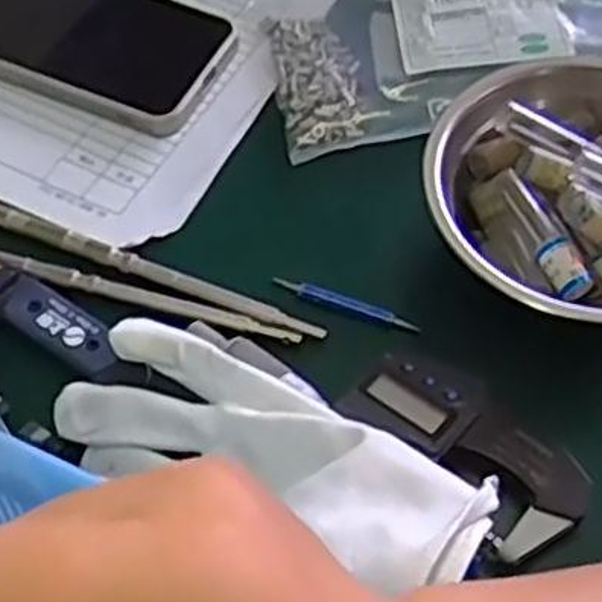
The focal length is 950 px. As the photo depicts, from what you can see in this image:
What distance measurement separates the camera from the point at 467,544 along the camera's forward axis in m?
0.264

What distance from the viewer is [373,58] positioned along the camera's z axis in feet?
1.480

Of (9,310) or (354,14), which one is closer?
(9,310)

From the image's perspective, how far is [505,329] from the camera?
0.391 meters

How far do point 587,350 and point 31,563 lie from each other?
0.284m

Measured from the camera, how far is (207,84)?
44.5 centimetres

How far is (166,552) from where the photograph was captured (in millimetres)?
155

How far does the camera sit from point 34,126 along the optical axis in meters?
0.437

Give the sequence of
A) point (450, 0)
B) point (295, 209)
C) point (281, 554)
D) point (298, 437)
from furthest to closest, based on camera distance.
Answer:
point (450, 0) → point (295, 209) → point (298, 437) → point (281, 554)

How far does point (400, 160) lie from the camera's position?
1.325 ft

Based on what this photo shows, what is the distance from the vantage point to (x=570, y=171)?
36.2 cm

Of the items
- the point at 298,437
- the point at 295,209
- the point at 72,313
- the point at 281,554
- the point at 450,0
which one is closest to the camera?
the point at 281,554

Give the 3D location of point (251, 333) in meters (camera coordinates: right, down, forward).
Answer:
(-0.019, 0.013, 0.367)

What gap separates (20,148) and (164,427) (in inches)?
6.50

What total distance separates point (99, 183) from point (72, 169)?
0.045 feet

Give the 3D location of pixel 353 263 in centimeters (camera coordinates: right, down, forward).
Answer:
(2.2, -1.5, 38.8)

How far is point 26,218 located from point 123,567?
27.4 centimetres

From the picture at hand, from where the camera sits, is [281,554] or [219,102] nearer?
[281,554]

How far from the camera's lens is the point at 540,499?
31.9 cm

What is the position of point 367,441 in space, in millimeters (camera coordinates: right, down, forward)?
(21, 44, 293)

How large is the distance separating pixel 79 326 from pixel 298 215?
0.337ft

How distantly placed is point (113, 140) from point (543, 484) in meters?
0.241

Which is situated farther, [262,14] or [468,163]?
[262,14]
